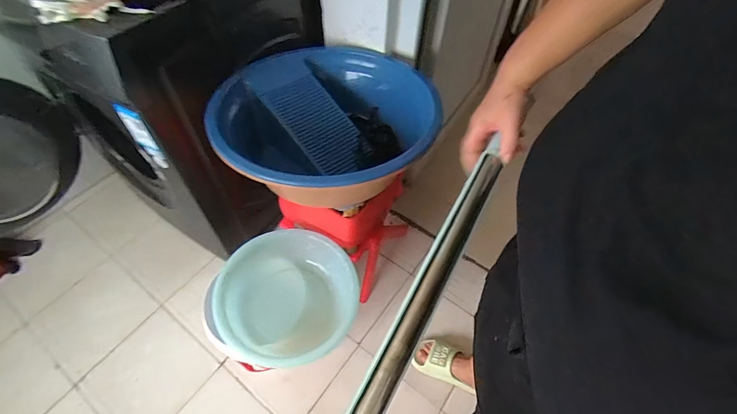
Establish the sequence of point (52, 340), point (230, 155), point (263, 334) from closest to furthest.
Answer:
point (230, 155), point (263, 334), point (52, 340)

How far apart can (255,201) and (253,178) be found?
0.682 meters

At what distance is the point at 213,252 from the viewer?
134.6 centimetres

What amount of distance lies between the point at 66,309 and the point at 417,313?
139.2cm

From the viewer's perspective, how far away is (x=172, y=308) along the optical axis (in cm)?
123.8

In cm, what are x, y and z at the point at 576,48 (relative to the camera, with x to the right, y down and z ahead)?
(23.8, -18.1, 41.7)

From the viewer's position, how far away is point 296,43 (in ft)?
3.251

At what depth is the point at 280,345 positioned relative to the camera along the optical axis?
83.8cm

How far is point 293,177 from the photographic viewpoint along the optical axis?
2.107ft

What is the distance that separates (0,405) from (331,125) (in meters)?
1.283

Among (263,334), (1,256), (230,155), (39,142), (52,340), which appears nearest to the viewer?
(230,155)

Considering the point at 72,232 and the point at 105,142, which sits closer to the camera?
the point at 105,142

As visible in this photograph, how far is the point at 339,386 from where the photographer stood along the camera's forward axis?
3.641 ft

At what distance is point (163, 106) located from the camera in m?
0.897

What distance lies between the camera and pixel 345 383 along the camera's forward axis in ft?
3.669

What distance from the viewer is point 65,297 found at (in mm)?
1274

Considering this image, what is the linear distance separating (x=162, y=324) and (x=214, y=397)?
33.0cm

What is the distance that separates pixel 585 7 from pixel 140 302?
4.808 feet

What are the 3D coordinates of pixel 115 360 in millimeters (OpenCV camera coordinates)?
(-790, 478, 1138)

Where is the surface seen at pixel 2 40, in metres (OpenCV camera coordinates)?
(-0.933, -0.424, 0.929)

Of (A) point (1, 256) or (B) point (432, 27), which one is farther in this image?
(A) point (1, 256)

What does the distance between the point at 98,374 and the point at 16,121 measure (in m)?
0.771

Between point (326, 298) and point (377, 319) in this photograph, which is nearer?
point (326, 298)
